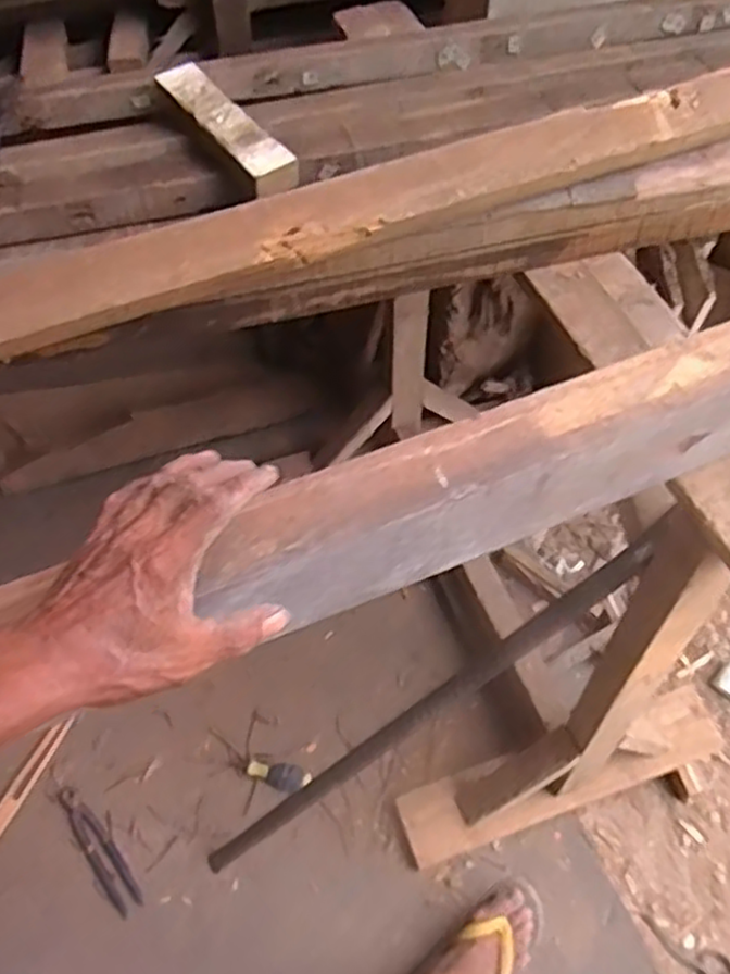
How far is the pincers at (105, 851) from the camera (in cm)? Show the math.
Endpoints: (59, 789), (128, 915)
Real size ≈ 23.1 cm
Size in the image = √((128 - 59)² + (915 - 789)²) = 144 px
Focal length ≈ 780 px
Distance from the camera = focal length × real size / size in the image = 780 × 23.1 / 144 = 125.1 cm
